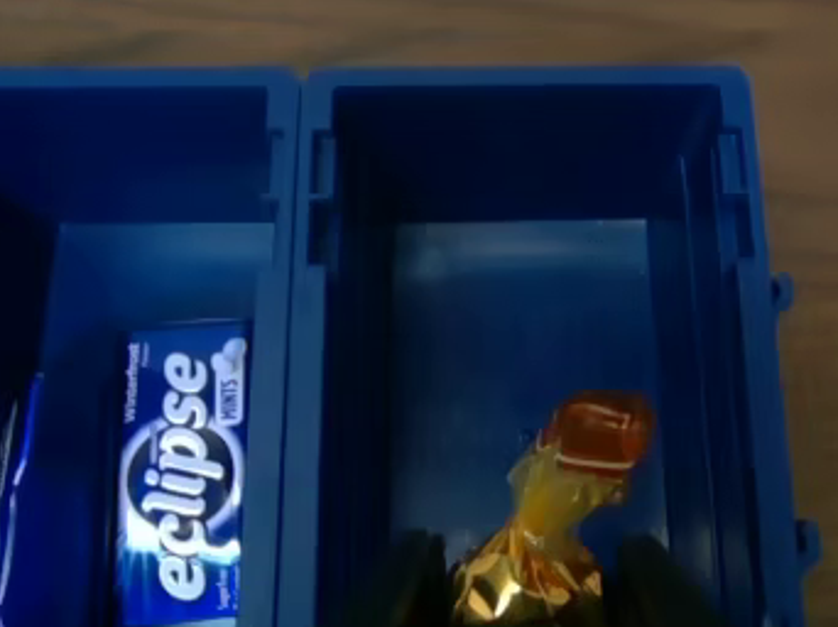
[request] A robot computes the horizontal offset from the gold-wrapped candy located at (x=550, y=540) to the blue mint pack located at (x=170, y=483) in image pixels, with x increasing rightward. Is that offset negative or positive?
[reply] negative
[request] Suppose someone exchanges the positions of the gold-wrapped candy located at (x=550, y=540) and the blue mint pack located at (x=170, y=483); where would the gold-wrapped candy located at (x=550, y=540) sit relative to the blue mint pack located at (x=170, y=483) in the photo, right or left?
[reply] left
